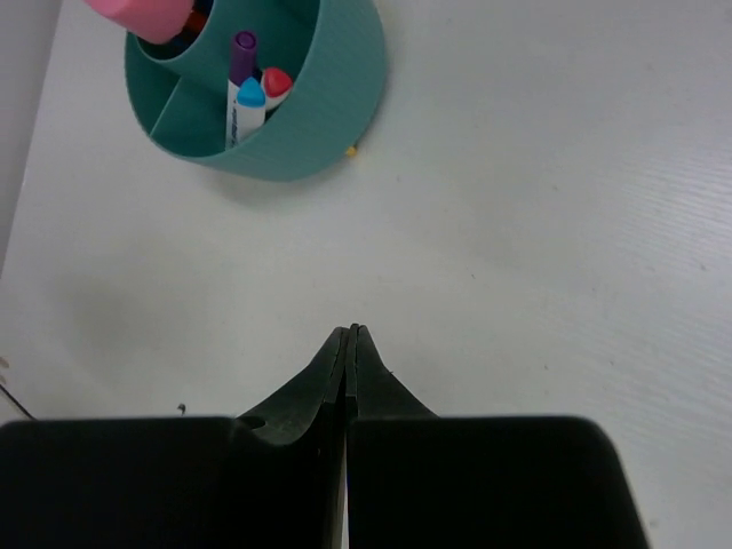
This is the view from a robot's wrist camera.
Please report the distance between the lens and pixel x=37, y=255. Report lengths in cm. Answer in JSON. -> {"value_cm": 49.2}
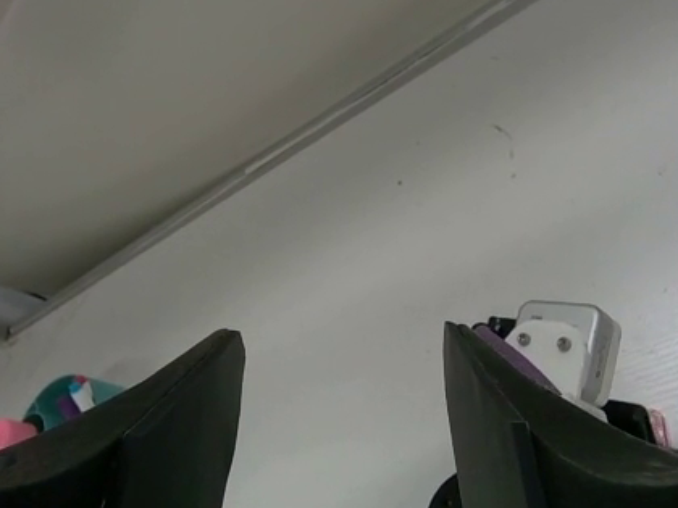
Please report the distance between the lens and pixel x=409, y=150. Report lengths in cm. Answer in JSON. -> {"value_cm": 62.0}
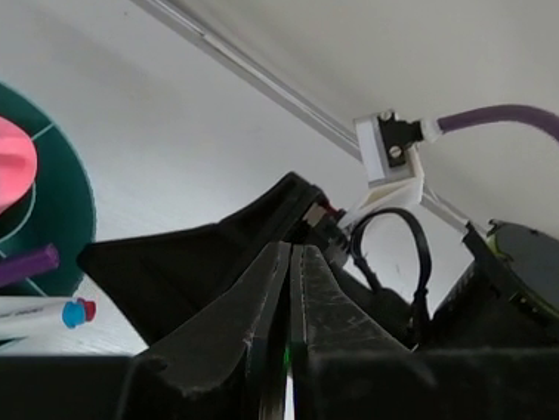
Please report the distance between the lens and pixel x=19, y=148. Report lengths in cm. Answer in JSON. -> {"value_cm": 24.4}
